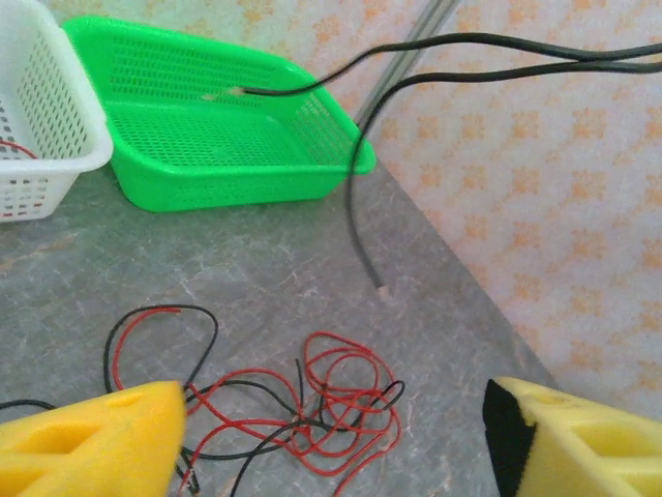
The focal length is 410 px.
**the spot at (27, 297) vs the spot at (366, 254), which is further away**
the spot at (366, 254)

**Next: the spot at (131, 84) or the spot at (79, 101), which is closer to the camera?**
the spot at (79, 101)

**Work out how far the spot at (510, 101) is from the camera's viewpoint. [millimetres]**
approx. 699 mm

**What is the depth value of the spot at (608, 50)? [millimetres]**
approx. 593 mm

**What is the distance between the camera and the spot at (202, 271)? [millimetres]**
approx. 441 mm

**How far apart, point to point, are the spot at (608, 50) and the spot at (202, 271)? [millimetres]**
approx. 652 mm

